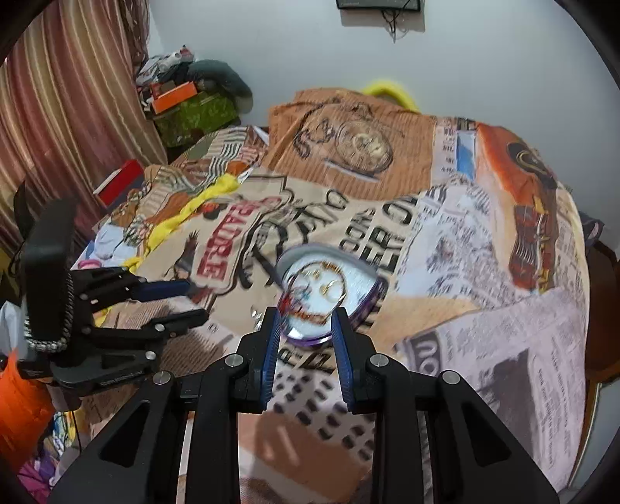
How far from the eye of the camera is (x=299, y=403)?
0.490 feet

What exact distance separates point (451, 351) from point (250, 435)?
165 mm

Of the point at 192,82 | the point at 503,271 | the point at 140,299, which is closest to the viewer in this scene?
the point at 140,299

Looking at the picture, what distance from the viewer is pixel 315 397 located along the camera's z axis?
151 millimetres

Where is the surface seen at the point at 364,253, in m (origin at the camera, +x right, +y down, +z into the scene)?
(0.070, -0.003, 0.262)

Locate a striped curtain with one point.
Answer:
(58,116)

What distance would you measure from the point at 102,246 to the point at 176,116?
1.003 metres

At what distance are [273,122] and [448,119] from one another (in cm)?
50.6

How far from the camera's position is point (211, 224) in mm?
317

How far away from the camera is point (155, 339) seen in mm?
146

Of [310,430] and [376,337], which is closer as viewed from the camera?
[310,430]

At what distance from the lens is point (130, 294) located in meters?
0.174

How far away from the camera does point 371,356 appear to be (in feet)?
0.261

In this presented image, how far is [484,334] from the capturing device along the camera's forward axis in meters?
0.156

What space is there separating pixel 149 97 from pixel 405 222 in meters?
1.776

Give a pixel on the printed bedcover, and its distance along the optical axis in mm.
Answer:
(484,271), 211 mm

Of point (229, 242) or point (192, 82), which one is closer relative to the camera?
point (229, 242)

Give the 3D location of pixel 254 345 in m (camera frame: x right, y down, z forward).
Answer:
(-0.019, 0.036, 0.090)

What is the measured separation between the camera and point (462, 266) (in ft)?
0.683

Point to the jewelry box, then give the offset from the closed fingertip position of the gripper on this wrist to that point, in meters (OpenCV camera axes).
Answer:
(329,291), offset (0.025, -0.004, 0.090)
